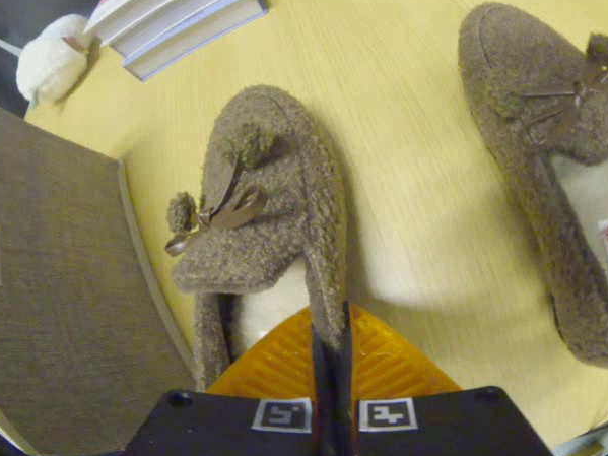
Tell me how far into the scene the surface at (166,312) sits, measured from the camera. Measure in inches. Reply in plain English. The range from the camera to the surface at (166,312) is 9.4 inches.
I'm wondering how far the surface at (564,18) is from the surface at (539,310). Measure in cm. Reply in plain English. Between the surface at (539,310) and the surface at (564,18), the distance is 28.2 centimetres.
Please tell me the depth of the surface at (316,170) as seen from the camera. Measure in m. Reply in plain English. In this image, the depth of the surface at (316,170) is roughly 0.149 metres.
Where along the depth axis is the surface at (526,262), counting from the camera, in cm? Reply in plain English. The surface at (526,262) has a depth from the camera of 16.5 centimetres.
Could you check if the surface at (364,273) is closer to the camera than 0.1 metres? No.
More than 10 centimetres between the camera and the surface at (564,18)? Yes.
